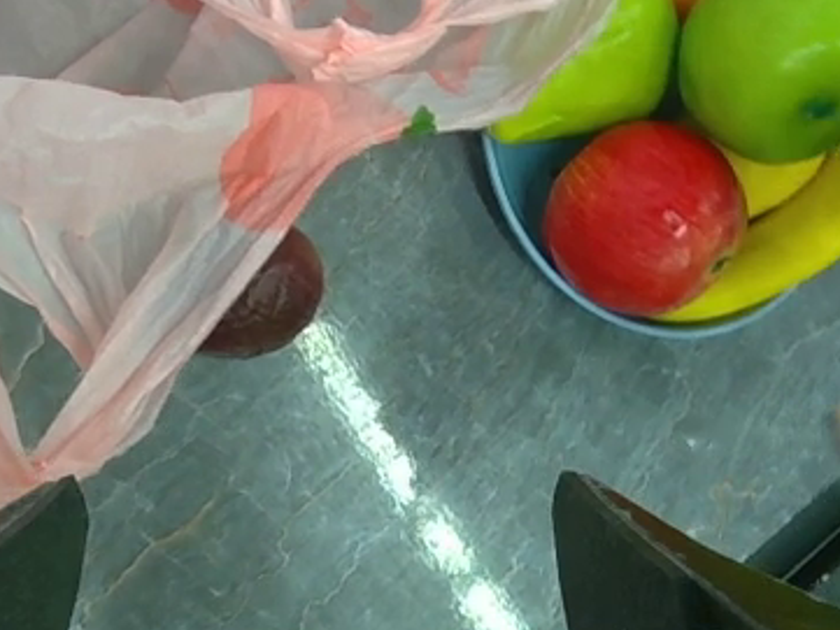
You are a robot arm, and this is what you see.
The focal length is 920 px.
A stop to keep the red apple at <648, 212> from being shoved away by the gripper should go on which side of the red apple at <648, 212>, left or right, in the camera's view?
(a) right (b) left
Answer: a
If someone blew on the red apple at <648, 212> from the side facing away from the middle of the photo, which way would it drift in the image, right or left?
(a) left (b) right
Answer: a
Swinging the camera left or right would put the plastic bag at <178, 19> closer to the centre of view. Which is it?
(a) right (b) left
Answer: b
